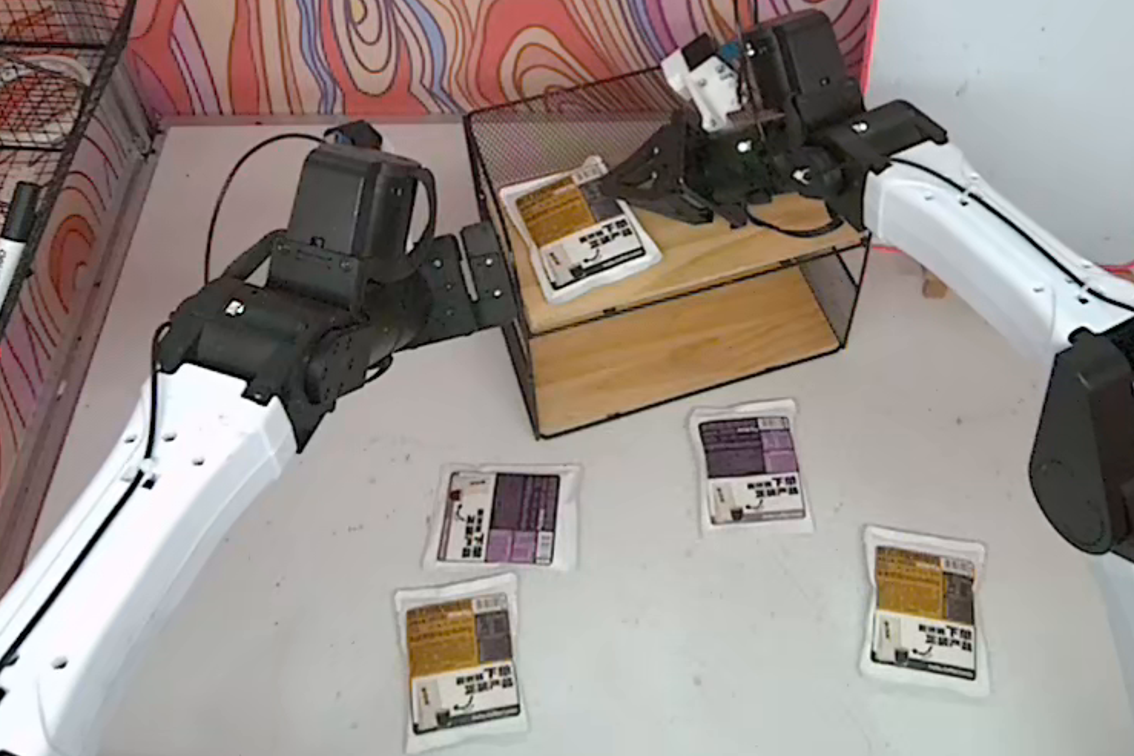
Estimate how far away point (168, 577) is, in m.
0.468
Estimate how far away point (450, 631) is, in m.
0.860
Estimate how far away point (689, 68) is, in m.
0.890
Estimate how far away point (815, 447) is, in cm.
97.1
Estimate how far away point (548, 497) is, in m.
0.934
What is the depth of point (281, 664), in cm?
89.2
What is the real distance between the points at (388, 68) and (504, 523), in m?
0.535
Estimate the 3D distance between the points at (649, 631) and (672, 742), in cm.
8.4
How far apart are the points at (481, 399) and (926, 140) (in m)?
0.469
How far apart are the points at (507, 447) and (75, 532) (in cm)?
53.8
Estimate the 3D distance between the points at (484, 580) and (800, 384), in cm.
32.9
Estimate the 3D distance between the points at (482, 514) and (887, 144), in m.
0.456
